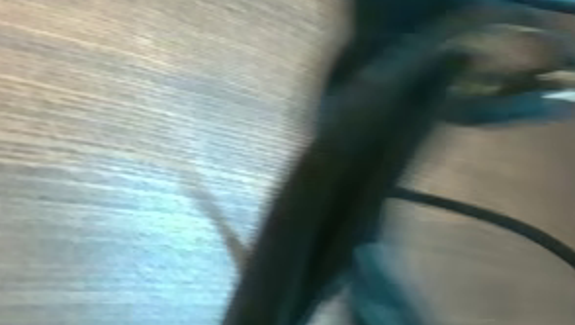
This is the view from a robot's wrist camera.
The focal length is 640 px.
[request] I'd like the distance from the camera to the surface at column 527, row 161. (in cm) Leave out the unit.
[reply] 65.1
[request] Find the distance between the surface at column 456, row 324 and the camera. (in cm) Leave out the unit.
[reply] 59.0
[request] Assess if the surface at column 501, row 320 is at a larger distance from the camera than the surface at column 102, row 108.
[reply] yes
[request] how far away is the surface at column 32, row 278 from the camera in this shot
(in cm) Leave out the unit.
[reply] 28.8
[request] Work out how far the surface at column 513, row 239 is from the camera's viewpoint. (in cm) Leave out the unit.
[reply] 65.0
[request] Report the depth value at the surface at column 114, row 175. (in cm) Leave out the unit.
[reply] 31.6
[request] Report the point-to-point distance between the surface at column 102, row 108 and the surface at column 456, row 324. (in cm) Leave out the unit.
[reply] 40.9
